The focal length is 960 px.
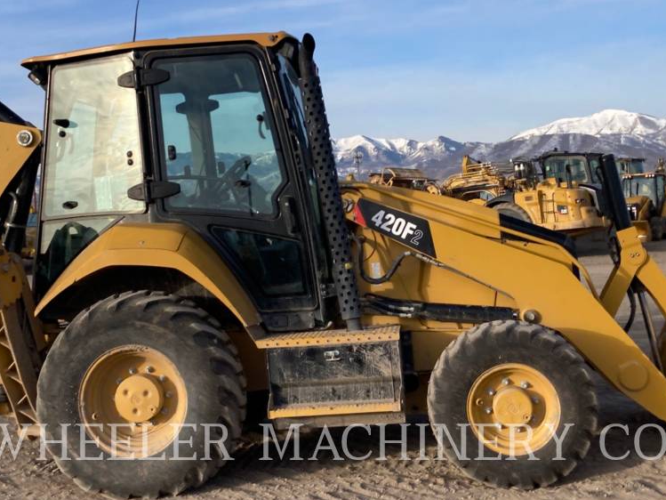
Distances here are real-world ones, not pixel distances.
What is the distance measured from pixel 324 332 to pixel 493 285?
1.02 m

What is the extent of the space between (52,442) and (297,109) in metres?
2.26

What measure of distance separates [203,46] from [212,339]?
5.29ft

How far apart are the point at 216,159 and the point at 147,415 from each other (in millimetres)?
1440

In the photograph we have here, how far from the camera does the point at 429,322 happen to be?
18.1ft

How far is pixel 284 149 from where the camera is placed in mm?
5233

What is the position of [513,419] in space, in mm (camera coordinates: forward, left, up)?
(5040, -933, -874)

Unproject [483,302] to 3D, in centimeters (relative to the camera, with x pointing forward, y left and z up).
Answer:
(551, -86, -30)

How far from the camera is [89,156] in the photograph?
5.40m

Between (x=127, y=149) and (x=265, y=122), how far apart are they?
797 mm

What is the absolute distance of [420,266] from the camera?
5538 mm

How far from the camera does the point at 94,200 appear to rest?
5.39 meters

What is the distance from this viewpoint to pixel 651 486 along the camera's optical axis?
5.02 metres

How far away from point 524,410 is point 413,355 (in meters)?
0.76

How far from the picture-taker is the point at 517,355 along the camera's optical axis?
501 cm

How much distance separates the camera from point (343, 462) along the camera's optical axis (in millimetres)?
5679

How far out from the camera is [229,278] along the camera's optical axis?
16.8 ft

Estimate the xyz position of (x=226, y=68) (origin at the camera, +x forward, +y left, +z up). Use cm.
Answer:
(528, 60, 101)
